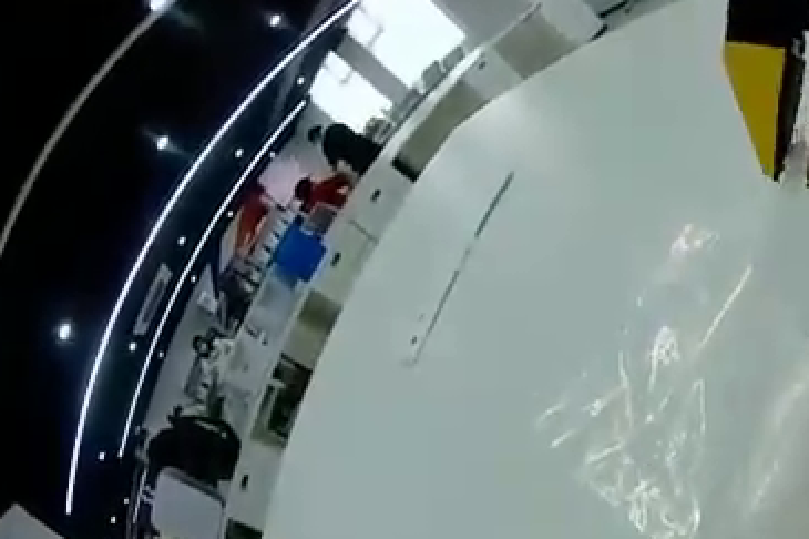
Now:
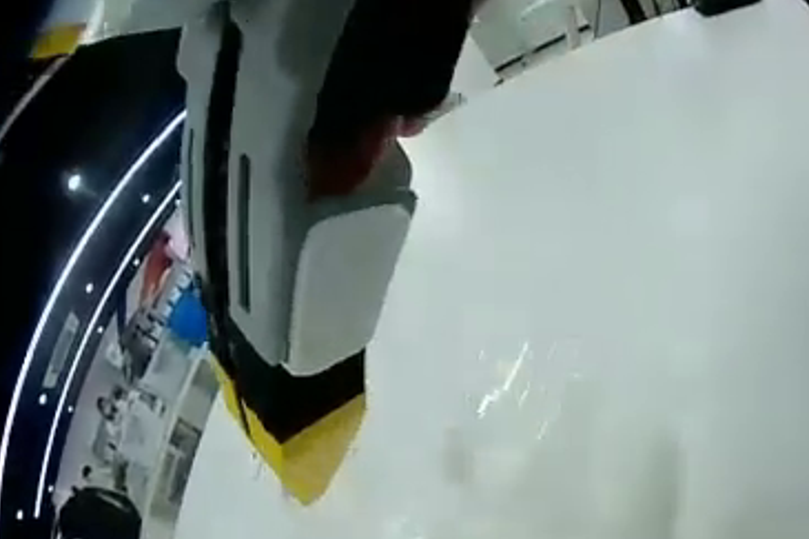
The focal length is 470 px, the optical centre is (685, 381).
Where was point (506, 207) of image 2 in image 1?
[684, 115]
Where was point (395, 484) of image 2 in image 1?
[597, 329]
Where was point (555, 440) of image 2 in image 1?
[768, 278]
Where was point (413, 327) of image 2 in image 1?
[601, 208]
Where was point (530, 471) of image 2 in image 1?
[747, 301]
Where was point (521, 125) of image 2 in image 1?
[678, 52]
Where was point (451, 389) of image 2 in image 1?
[655, 249]
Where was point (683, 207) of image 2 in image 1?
out of view
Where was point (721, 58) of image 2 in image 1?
out of view
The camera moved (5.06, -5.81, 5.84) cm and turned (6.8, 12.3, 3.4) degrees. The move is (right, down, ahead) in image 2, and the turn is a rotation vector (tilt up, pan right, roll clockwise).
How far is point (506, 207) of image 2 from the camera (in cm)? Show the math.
In image 1: (684, 115)
Lens distortion: too large to triangulate
Estimated depth ~ 37.0 cm
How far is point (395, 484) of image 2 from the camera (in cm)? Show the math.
In image 1: (597, 329)
Lens distortion: too large to triangulate
Estimated depth ~ 24.9 cm
